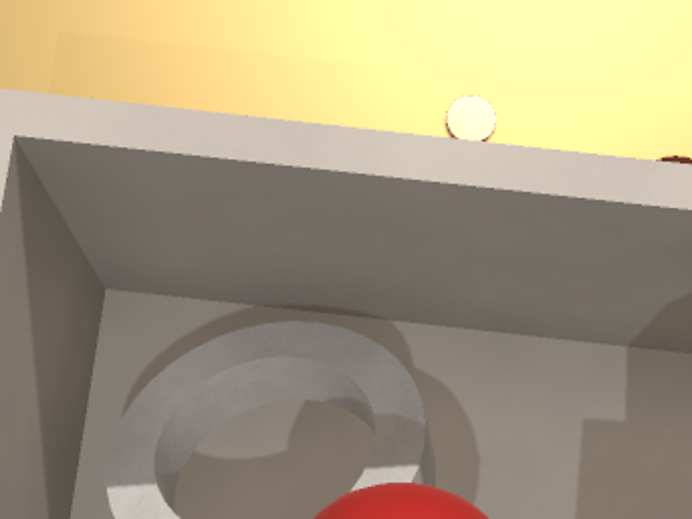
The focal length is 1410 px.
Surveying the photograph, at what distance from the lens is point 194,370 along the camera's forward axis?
0.499 m

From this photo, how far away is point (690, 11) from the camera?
1.911 ft

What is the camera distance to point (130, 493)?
18.31 inches

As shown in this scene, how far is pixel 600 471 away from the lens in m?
0.528

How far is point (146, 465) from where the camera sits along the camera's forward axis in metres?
0.472

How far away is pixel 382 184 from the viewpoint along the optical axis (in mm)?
388
